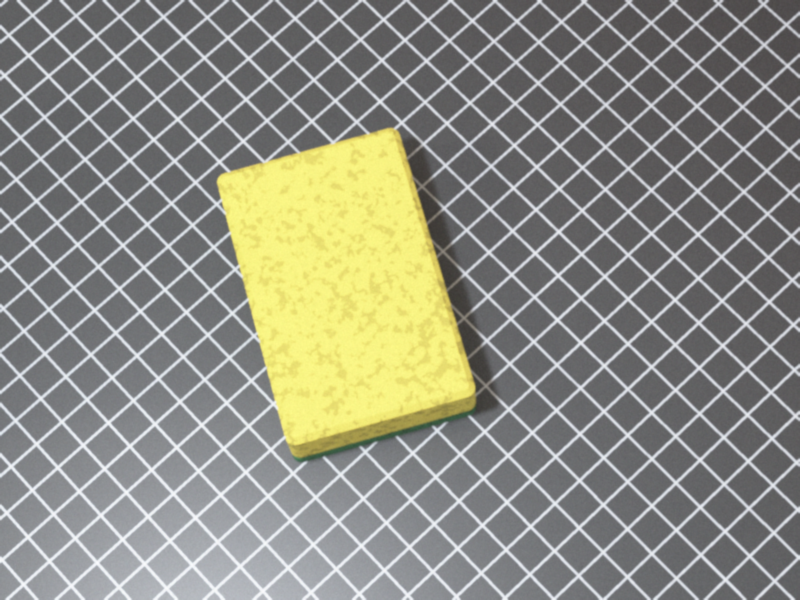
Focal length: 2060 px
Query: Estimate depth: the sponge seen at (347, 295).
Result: It's roughly 66.6 cm from the lens.
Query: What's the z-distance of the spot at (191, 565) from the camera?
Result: That's 66.9 cm.
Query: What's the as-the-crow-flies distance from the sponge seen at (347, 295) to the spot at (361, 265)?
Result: Straight line: 1.1 cm.
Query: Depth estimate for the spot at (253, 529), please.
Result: About 67.2 cm from the camera.
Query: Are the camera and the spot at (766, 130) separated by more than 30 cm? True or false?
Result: True.
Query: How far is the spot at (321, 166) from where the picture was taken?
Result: Roughly 68.1 cm.
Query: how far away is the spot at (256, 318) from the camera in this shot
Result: Roughly 66.7 cm from the viewpoint.
